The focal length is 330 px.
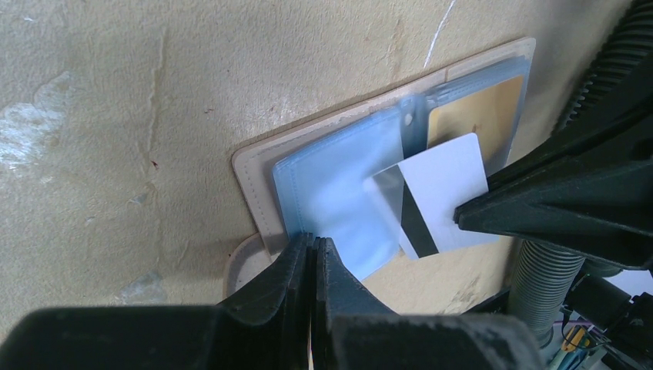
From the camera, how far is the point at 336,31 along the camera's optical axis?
0.381 feet

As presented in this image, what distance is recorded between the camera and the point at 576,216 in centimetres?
14.9

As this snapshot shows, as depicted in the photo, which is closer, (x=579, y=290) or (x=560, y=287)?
(x=560, y=287)

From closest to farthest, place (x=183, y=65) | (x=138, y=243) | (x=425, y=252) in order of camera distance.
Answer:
(x=183, y=65) < (x=138, y=243) < (x=425, y=252)

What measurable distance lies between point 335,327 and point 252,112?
0.317ft

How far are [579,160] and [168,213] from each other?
16.3 cm

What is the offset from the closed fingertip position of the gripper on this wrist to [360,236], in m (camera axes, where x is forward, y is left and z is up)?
(0.025, -0.023, -0.001)

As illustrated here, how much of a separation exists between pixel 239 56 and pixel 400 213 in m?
0.12

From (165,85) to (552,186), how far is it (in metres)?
0.15

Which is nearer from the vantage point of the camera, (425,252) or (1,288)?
(1,288)

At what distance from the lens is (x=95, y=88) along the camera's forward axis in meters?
0.09

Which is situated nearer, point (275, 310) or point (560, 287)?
point (275, 310)

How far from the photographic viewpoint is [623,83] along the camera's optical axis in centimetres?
13.4

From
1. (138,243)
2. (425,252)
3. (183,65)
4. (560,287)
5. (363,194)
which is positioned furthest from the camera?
(560,287)

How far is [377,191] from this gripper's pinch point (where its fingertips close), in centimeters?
4.0

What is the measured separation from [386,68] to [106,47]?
0.10m

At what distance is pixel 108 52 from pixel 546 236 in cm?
19.3

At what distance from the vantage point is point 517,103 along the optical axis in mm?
169

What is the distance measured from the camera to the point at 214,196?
0.408 ft

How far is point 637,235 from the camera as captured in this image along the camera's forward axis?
0.15m

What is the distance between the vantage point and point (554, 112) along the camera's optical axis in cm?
22.6

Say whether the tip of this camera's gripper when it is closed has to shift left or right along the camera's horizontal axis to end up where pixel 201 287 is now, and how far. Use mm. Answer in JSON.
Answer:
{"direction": "left", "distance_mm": 49}

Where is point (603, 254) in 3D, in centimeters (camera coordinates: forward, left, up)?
(15.3, -12.7, -3.2)

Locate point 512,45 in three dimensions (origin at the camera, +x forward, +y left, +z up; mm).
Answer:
(167, -92, 72)

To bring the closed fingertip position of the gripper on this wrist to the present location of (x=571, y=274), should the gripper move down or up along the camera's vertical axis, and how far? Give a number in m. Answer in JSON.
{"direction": "down", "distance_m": 0.052}

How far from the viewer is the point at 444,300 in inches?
11.79

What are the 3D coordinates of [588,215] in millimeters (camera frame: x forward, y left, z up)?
(145, -114, -13)
